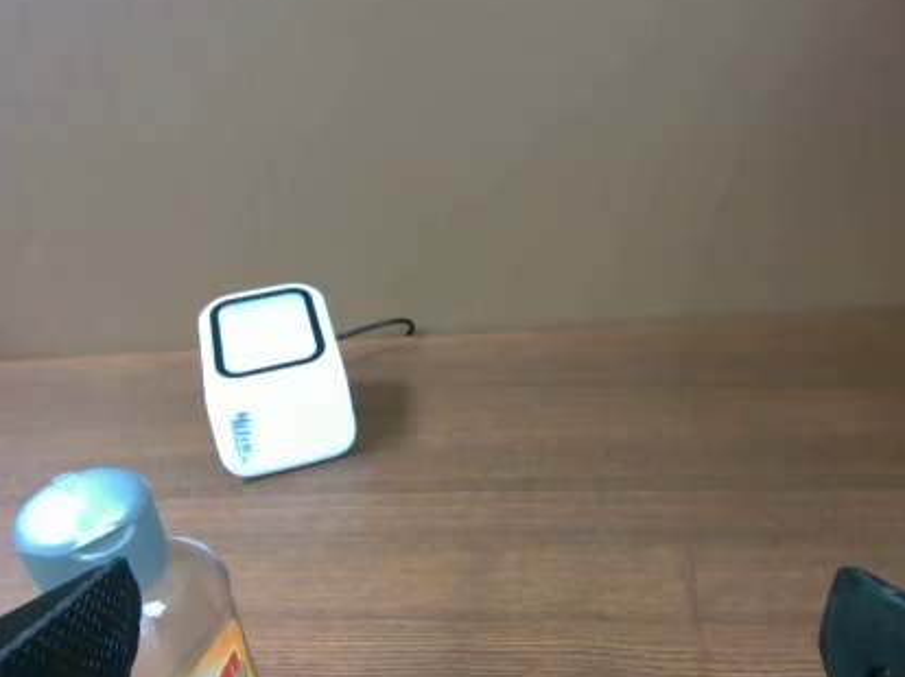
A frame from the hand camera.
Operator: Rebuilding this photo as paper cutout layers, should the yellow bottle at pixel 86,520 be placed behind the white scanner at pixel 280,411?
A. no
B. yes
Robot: A. no
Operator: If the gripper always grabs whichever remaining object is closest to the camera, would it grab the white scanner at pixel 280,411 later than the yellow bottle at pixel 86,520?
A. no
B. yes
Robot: B. yes
